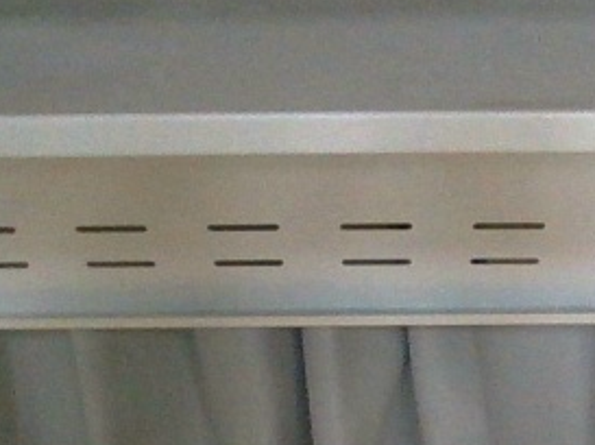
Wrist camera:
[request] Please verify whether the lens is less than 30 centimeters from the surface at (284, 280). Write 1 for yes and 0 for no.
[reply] 0
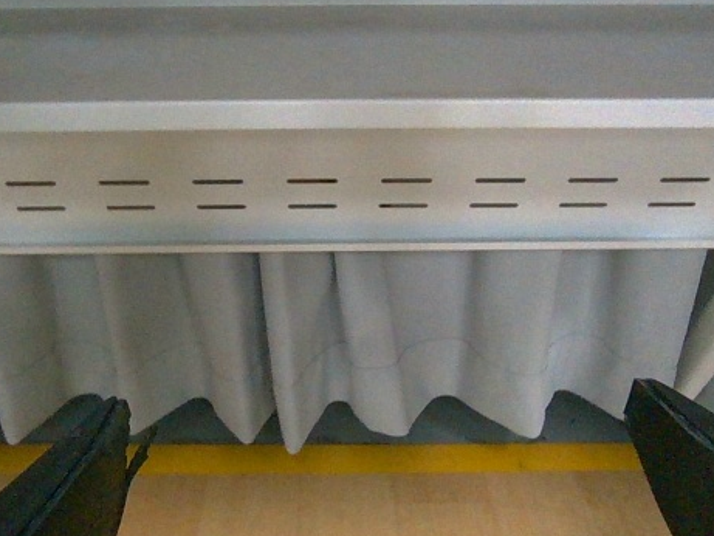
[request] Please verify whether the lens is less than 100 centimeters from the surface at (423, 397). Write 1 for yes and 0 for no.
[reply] 1
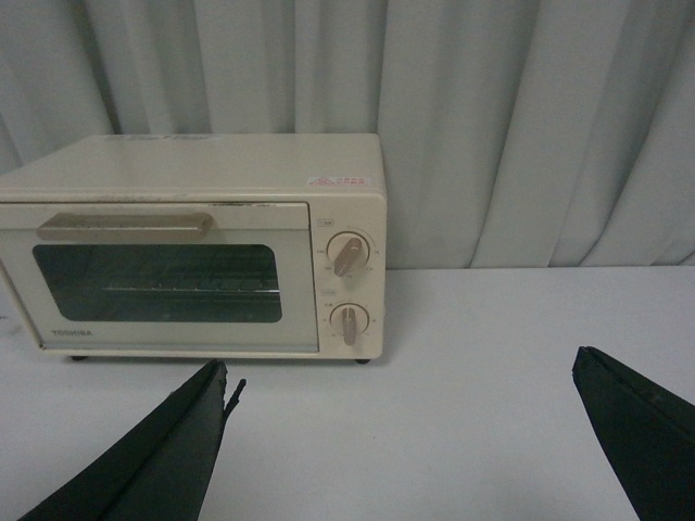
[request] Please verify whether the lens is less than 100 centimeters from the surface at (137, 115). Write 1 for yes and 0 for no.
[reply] 1
